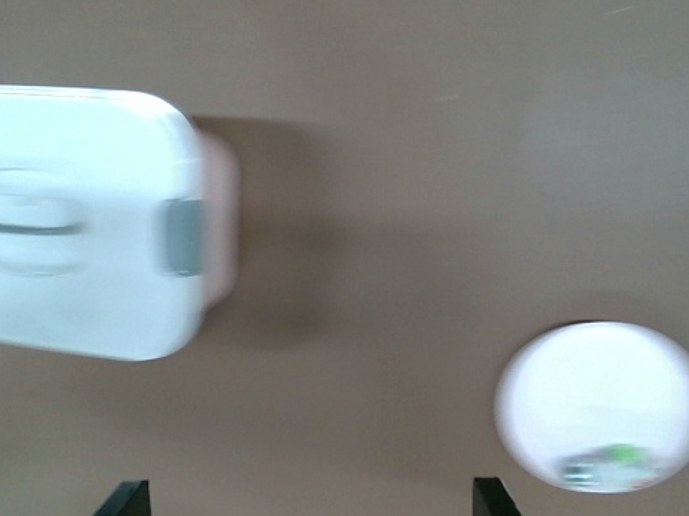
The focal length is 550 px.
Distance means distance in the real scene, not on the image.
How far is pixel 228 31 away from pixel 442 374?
1.421ft

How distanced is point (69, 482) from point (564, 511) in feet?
2.092

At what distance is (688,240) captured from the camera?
20.36 inches

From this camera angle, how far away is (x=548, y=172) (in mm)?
538

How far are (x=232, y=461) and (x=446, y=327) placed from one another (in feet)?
1.044

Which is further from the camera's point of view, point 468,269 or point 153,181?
point 468,269

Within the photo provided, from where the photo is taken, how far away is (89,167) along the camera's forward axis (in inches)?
18.86

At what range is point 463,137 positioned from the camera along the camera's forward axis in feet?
1.812

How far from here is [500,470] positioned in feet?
1.931

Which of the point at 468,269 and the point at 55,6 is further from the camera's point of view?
the point at 55,6

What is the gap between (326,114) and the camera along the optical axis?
1.905 feet

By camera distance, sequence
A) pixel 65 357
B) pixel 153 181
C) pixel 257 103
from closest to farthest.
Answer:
pixel 153 181 → pixel 257 103 → pixel 65 357

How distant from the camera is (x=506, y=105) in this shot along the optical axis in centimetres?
53.9

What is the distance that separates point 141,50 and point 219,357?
1.176ft

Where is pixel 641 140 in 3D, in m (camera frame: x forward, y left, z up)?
(0.516, -0.279, 0.111)

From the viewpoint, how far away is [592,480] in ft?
1.756

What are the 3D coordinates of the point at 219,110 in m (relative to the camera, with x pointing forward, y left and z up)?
(0.607, 0.136, 0.160)

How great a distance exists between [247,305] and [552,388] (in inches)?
13.59

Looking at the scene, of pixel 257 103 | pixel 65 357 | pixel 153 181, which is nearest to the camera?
pixel 153 181

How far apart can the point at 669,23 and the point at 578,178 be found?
0.153 m

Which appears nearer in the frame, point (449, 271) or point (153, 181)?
point (153, 181)

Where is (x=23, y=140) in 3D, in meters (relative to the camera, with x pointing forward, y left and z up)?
(0.490, 0.285, 0.104)

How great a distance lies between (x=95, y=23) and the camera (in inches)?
24.59
